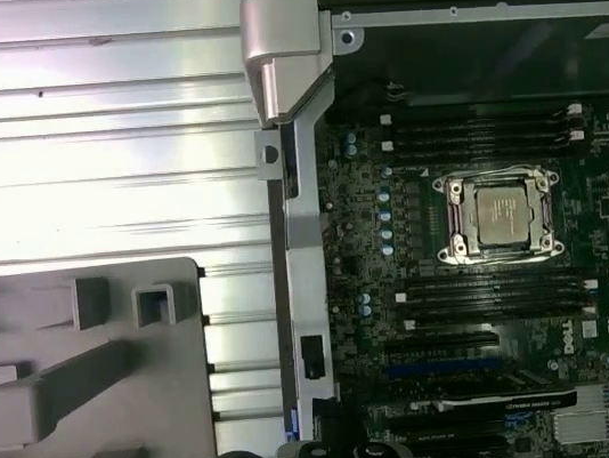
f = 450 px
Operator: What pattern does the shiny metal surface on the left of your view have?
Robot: It has long, roughly horizontal grooves that look like stripes.
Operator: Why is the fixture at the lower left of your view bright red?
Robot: The fixture at the lower left isn't red; it is grey.
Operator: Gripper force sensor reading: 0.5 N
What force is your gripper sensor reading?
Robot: My gripper force sensor is reading 0.5 N.
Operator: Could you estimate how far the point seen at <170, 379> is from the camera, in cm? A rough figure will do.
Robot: 36 cm
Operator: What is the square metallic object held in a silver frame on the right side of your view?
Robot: It is a computer processor seated in its socket on a circuit board.
